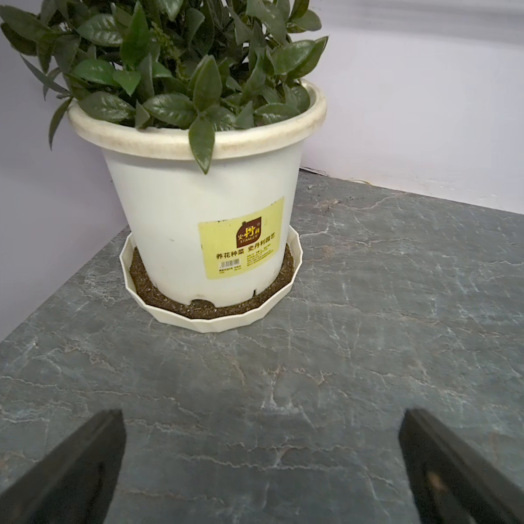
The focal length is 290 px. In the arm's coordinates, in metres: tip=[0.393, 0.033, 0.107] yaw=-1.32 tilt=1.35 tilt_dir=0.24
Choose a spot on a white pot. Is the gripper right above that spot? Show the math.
White pot: pixel (209, 226)
Going straight down, the gripper lands at: (247, 508)
Error right in the image ≈ -0.028 m
Error up in the image ≈ 0.112 m
Image right, in the arm's axes = (cos(yaw), sin(yaw)) = (cos(-1.32), sin(-1.32)) = (0.248, -0.969)
Image up, in the arm's axes = (-sin(yaw), cos(yaw)) = (0.969, 0.248)
Move = error right · image right + error up · image up = -0.028 · (0.248, -0.969) + 0.112 · (0.969, 0.248) = (0.102, 0.055) m
Target = tip + move = (0.393, 0.033) + (0.102, 0.055) = (0.495, 0.088) m
Length of the move = √(0.102² + 0.055²) = 0.116 m
Lined up (within 0.02 m)? 0.116 ≥ 0.02, so no
